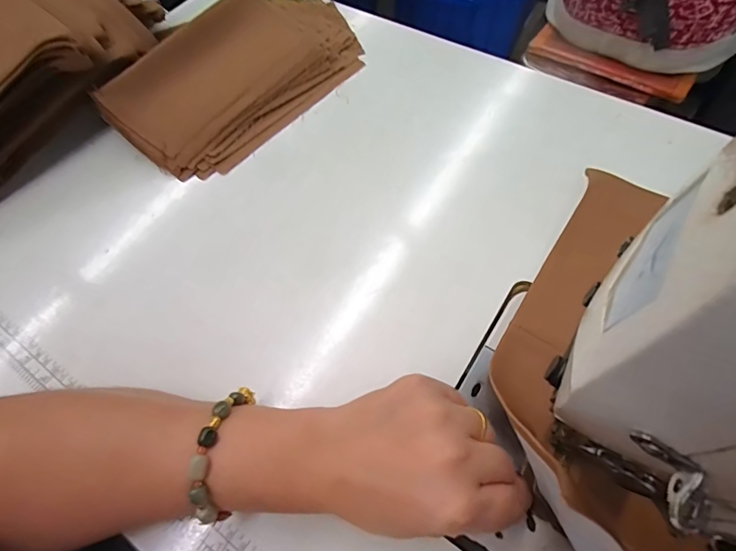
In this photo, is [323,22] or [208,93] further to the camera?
[323,22]

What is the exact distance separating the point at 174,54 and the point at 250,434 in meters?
0.362

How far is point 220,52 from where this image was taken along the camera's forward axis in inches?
15.90

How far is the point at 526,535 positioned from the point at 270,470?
156mm

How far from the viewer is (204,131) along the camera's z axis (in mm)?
386

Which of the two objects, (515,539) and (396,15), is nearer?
(515,539)

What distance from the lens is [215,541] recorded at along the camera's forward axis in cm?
24.2

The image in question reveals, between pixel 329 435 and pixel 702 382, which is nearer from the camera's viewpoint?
pixel 702 382

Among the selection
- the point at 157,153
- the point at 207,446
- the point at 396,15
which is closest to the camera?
the point at 207,446

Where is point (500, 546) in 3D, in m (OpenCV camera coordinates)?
(0.076, 0.158, 0.241)

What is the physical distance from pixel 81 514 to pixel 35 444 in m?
0.044

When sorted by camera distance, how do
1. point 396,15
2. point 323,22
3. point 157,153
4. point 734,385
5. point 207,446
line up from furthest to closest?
1. point 396,15
2. point 323,22
3. point 157,153
4. point 207,446
5. point 734,385

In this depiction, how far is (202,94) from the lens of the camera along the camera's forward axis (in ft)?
1.274

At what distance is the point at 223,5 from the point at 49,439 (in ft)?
1.394

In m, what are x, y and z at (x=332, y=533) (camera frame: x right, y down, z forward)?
(-0.022, 0.155, 0.244)

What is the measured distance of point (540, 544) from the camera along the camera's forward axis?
0.241 m

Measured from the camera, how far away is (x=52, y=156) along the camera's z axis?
15.14 inches

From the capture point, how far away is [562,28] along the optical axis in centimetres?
90.2

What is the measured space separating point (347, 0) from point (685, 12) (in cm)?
79.2

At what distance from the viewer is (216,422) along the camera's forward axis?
22.2 cm

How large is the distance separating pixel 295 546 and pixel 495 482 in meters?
0.128

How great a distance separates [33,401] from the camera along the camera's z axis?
22.6 cm

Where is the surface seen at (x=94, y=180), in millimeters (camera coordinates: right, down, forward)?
(-265, -92, 388)
